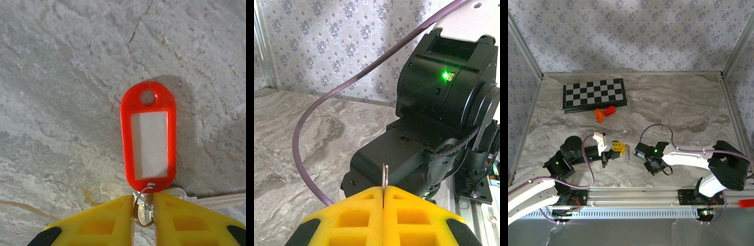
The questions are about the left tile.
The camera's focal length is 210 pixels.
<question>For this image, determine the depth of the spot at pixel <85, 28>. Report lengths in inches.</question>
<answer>Approximately 2.9 in.</answer>
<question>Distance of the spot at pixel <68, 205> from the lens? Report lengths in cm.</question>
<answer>Somewhere near 9.6 cm.</answer>
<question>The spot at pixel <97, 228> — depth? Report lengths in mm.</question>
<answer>The depth is 74 mm.</answer>
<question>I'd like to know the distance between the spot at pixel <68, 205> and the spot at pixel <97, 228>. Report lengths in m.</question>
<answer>Approximately 0.027 m.</answer>
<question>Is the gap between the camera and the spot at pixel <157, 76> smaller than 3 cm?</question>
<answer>No.</answer>
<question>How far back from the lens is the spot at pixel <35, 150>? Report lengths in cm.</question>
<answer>Roughly 8.7 cm.</answer>
